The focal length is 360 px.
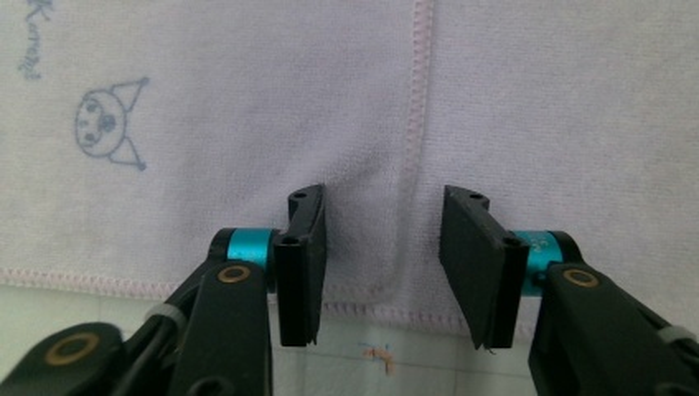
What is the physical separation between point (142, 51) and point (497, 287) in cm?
12.5

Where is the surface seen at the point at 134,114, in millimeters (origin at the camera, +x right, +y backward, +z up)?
(-71, -117, 27)

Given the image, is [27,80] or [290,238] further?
[27,80]

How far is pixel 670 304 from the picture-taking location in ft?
0.340

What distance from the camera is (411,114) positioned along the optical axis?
0.109 m

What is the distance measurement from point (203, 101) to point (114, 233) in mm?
53

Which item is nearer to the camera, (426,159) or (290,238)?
(290,238)

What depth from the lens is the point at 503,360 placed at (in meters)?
0.108

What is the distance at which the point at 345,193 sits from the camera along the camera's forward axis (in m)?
0.111

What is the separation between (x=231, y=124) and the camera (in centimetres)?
11.4

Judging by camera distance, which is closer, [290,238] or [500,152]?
[290,238]

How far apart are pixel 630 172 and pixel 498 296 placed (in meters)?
0.071

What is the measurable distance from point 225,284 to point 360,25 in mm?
86

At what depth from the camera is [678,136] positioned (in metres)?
0.103

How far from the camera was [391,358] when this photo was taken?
4.39 inches

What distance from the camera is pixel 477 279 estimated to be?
0.242ft

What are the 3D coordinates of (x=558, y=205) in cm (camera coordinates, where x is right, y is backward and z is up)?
(6.2, -10.6, -0.2)
